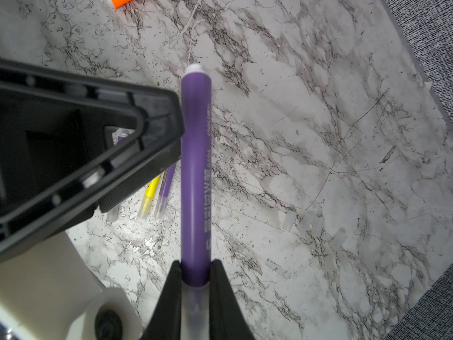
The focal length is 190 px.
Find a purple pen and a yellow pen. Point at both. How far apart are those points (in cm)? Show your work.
Purple pen: pixel (195, 80), depth ~ 9.0 cm
Yellow pen: pixel (146, 199), depth ~ 30.7 cm
Gap in the image plane ~ 12.1 cm
Depth gap = 30.7 - 9.0 = 21.7 cm
Distance = sqrt(gap in the image plane**2 + depth gap**2) = sqrt(12.1**2 + 21.7**2) = 24.8 cm
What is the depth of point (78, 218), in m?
0.10
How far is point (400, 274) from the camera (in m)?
0.41
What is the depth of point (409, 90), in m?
0.39
